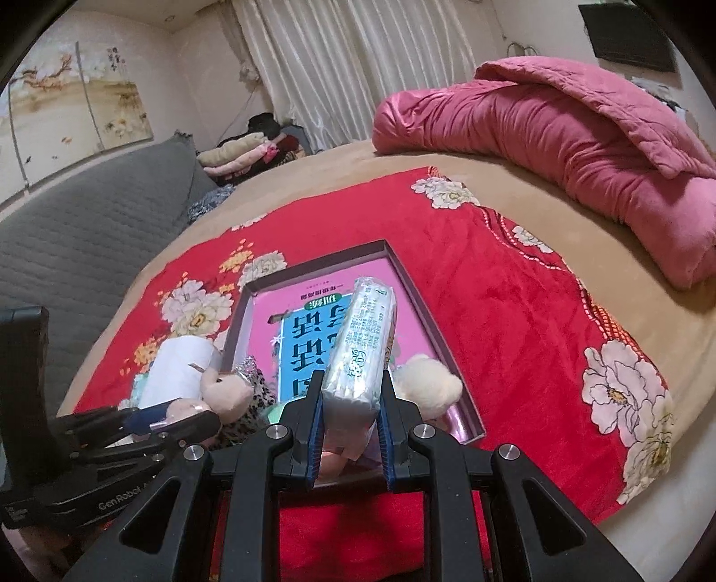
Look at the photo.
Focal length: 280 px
Compare the depth of pixel column 235, row 253 and pixel column 396, row 420. Which is farther?
A: pixel column 235, row 253
B: pixel column 396, row 420
Answer: A
Give me the depth of pixel column 531, row 375.
A: 7.8 in
B: 4.7 in
Answer: A
Pixel column 519, row 412 vs pixel column 420, row 311: is the first one nearer the camera?
A: No
B: Yes
Answer: B
